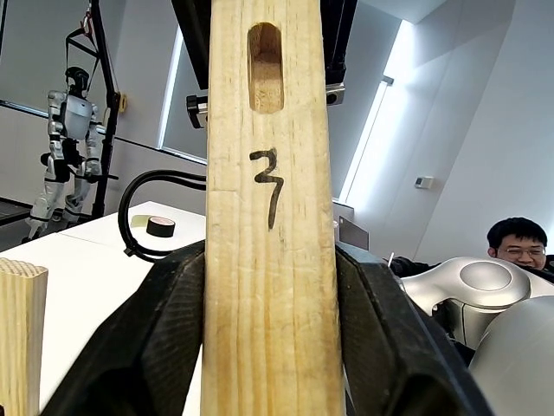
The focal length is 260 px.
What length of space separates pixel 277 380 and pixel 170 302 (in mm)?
38

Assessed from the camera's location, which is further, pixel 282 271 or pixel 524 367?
pixel 524 367

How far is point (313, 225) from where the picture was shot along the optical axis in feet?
0.269

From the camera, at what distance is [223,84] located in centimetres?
9.2

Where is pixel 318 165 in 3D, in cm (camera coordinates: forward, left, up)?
(8.6, -1.4, 2.0)

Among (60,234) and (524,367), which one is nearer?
(524,367)

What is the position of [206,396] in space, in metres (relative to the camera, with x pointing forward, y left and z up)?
(0.075, 0.020, -0.048)

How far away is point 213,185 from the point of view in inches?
3.36

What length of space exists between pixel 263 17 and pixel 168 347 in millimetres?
111

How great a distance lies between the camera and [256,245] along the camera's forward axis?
0.081 meters

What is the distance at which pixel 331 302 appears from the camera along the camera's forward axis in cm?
7.8

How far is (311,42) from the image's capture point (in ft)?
0.309

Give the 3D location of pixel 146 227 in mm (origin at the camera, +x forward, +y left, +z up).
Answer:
(953, 471, -1)

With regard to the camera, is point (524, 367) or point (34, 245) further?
point (34, 245)

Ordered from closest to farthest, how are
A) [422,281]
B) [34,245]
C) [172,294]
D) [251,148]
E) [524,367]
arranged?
[172,294], [251,148], [524,367], [422,281], [34,245]

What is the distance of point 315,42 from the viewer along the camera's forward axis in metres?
0.094

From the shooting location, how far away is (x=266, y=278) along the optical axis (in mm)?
79

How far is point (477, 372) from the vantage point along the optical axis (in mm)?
210

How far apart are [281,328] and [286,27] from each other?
4.06 inches

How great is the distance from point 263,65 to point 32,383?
0.254m

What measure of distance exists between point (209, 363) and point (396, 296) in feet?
0.179

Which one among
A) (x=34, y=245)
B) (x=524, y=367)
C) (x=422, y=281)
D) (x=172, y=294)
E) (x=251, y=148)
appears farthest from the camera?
(x=34, y=245)

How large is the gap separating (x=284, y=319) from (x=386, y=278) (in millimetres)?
31
